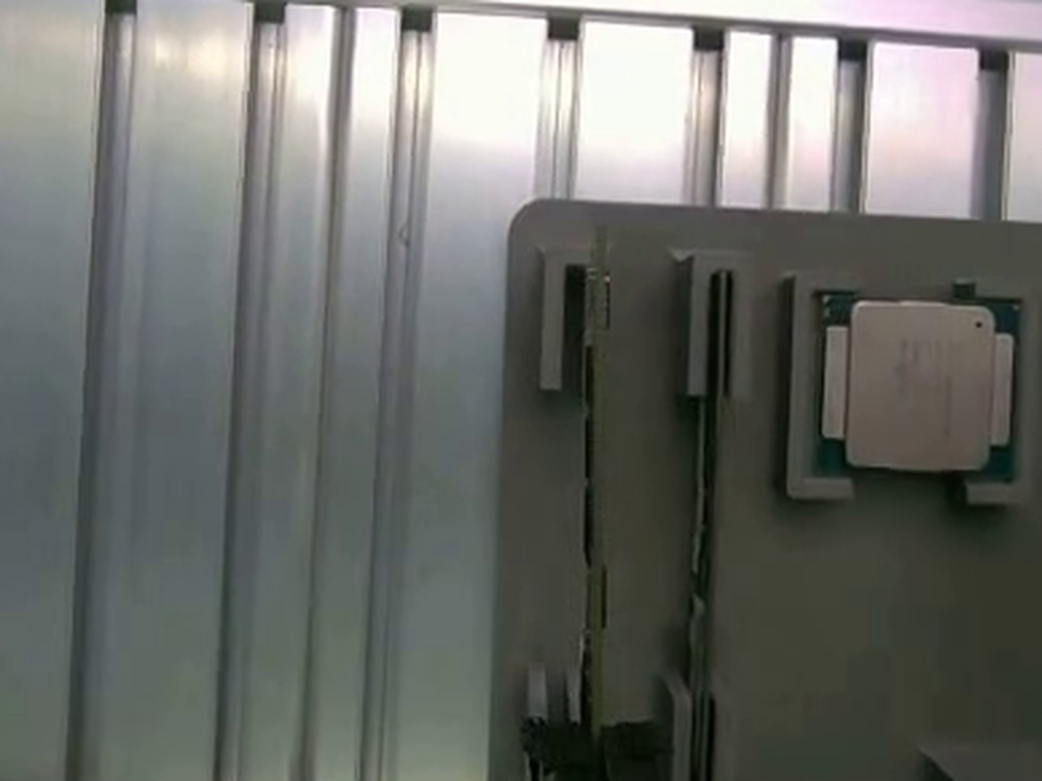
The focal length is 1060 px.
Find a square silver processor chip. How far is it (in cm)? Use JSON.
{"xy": [917, 403], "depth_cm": 26.9}
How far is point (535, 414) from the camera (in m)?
0.281
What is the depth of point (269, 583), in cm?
28.5
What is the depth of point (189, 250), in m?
0.284
